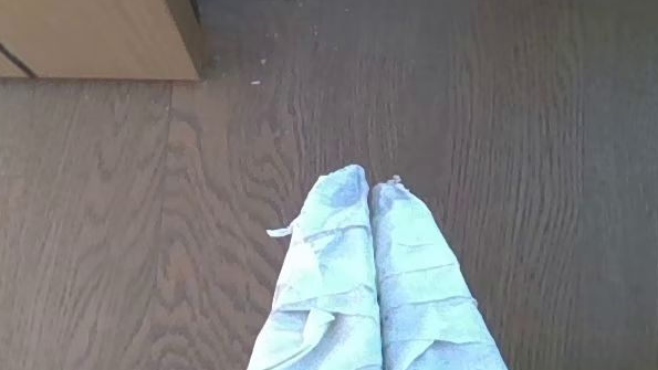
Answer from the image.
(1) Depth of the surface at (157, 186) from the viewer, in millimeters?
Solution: About 670mm
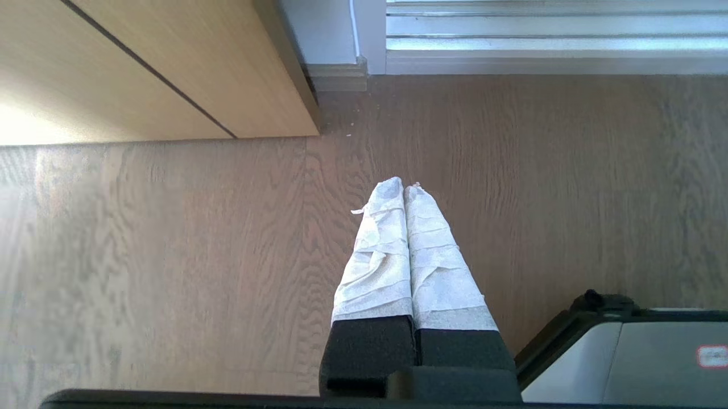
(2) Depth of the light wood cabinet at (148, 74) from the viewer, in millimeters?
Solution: About 437mm
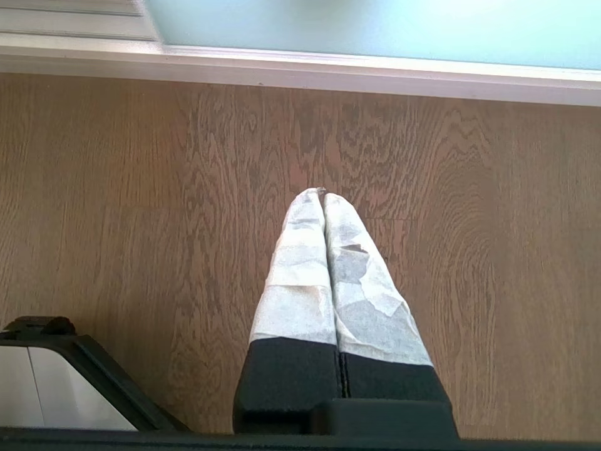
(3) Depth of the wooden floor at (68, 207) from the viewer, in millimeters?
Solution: About 653mm
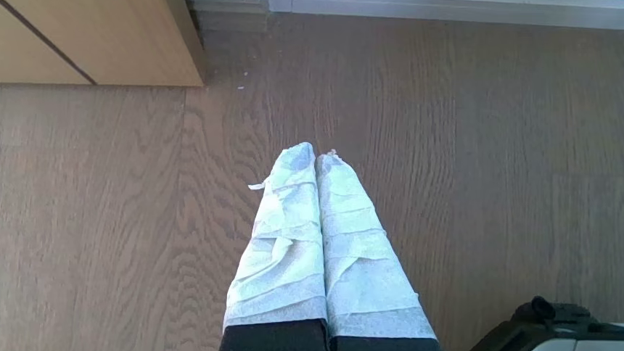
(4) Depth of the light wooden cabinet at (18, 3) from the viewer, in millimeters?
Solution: About 421mm
